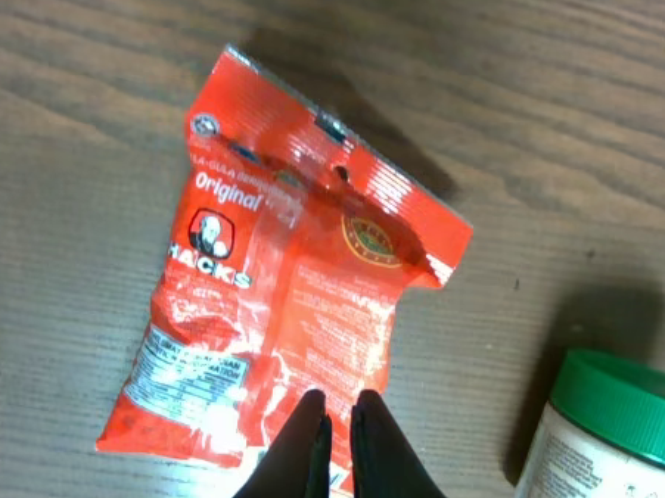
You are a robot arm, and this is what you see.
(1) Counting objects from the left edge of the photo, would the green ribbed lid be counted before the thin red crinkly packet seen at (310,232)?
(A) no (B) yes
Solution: A
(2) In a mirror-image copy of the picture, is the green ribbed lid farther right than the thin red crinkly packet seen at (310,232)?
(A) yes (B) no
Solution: B
